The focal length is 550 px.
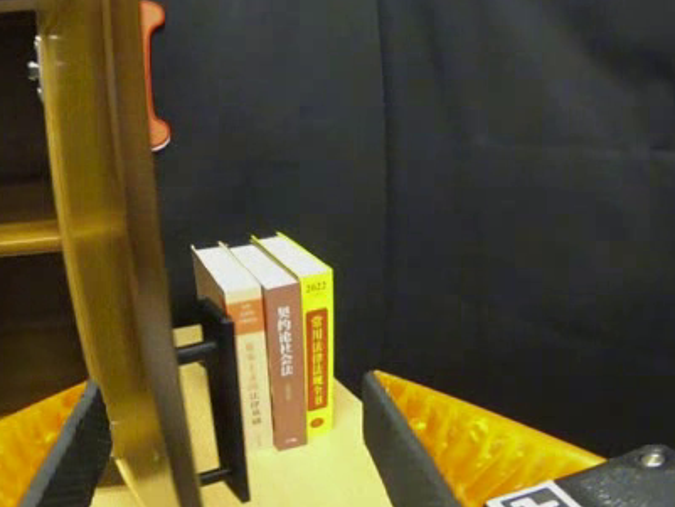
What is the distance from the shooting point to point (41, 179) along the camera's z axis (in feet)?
1.973

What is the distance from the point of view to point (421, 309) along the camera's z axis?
1.215m

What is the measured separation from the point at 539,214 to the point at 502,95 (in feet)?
0.845

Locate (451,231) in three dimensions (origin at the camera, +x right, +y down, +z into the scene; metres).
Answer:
(0.240, -0.044, 1.111)

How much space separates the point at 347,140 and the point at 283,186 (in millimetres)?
175

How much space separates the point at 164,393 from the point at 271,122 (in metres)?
0.903

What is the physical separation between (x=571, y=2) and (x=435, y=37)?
32.7 centimetres

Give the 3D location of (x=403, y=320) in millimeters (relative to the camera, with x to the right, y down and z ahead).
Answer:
(157, 183, 1259)

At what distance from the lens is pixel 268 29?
3.080 ft

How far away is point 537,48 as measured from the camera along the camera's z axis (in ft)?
2.774

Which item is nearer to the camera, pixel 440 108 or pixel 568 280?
pixel 568 280

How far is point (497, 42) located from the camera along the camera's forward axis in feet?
2.967

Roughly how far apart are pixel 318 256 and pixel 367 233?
4.93 inches

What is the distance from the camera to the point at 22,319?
0.738 meters

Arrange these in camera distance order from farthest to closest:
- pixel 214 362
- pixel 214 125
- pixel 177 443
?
pixel 214 125 → pixel 214 362 → pixel 177 443

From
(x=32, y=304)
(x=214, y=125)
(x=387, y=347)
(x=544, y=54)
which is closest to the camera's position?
(x=32, y=304)

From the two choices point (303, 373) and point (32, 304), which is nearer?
point (303, 373)

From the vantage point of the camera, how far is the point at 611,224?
0.825m

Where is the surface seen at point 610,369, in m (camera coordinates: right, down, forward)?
(0.496, 0.262, 0.869)

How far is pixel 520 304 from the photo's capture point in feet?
3.342

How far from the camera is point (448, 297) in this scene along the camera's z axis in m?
1.155

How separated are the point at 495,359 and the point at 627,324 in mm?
327

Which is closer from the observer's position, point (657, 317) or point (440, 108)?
point (657, 317)
